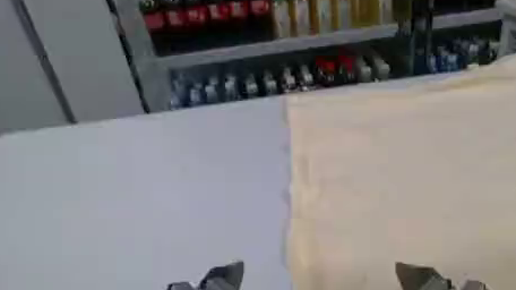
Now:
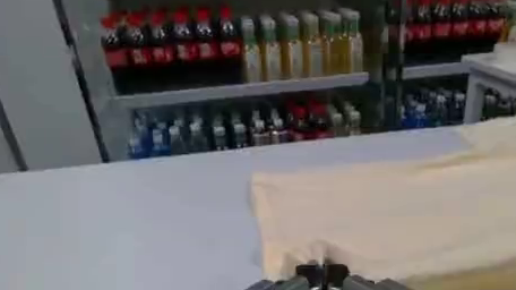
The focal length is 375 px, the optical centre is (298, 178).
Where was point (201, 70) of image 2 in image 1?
[234, 29]
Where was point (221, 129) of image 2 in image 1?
[253, 87]
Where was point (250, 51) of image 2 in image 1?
[279, 7]
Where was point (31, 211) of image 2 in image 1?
[98, 152]
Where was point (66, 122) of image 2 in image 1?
[110, 87]
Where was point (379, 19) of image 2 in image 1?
out of view
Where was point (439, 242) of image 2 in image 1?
[442, 167]
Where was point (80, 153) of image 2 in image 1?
[125, 115]
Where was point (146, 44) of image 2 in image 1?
[181, 6]
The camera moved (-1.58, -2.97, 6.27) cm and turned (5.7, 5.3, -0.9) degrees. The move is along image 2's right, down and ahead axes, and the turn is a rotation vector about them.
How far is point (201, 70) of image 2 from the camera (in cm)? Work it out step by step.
Match in image 1: (234, 29)
Lens distortion: small
Without the rotation = (234, 29) rotated by (-5.7, -5.3, 0.9) degrees = (202, 67)
Shift in y = 67 - 70 = -3 px, too small to triangulate
Depth ≈ 125.8 cm
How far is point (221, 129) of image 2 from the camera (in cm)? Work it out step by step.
Match in image 1: (253, 87)
Lens distortion: small
Without the rotation = (253, 87) rotated by (-5.7, -5.3, 0.9) degrees = (220, 124)
Shift in y = 124 - 129 = -5 px, too small to triangulate
Depth ≈ 133.1 cm
